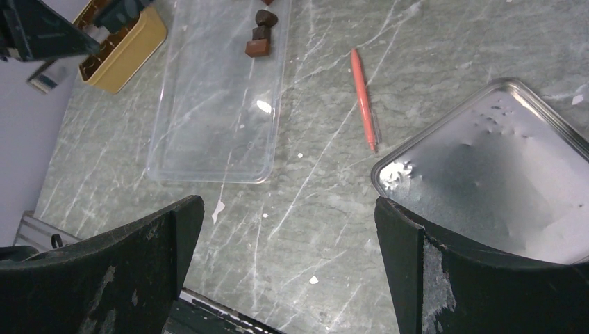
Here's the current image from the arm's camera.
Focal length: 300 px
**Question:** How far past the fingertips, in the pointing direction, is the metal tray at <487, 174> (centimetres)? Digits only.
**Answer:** 11.3

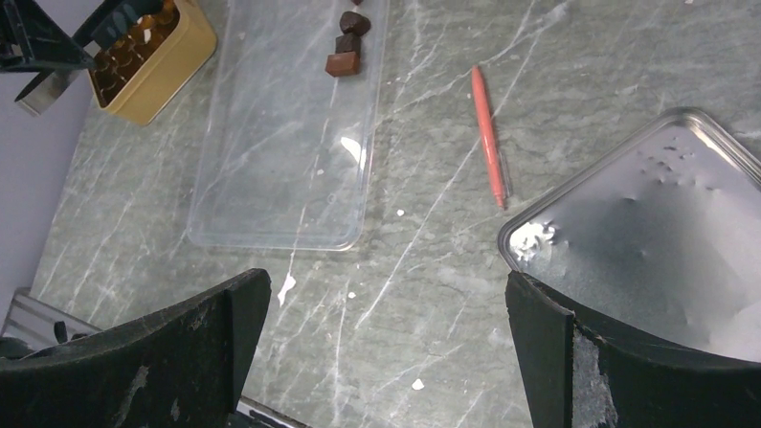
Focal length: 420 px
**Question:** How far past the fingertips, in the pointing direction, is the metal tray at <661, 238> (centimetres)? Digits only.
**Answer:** 11.3

